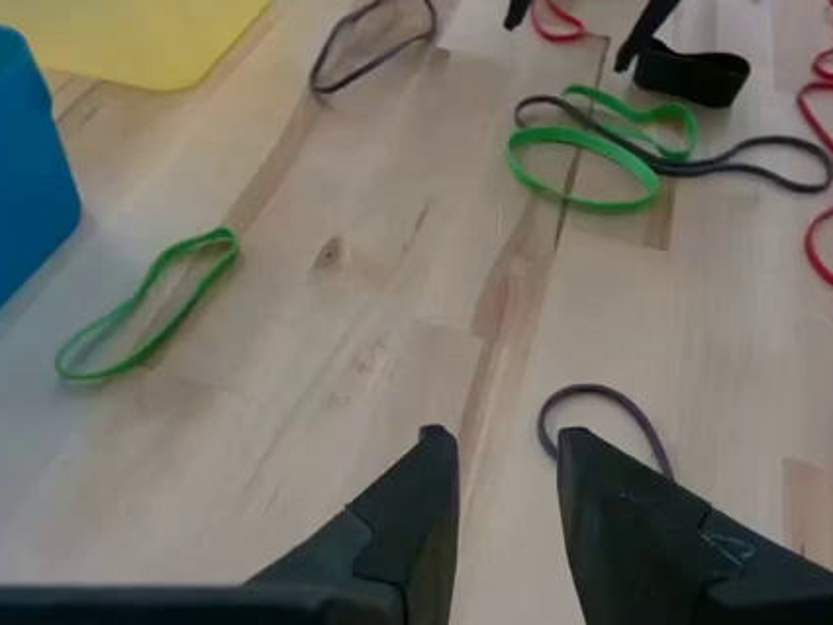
Tell me how far the end effector's fingertips are from the yellow basket at pixel (x=140, y=34). Give it in centimetres. approximately 27.0 centimeters
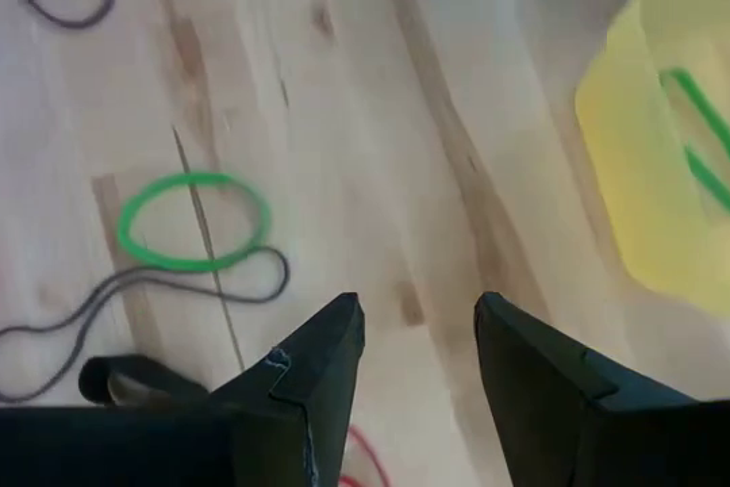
Tell me how far the end effector's fingertips are from the yellow basket at pixel (x=729, y=263). Give it in centimetres. approximately 17.9 centimeters
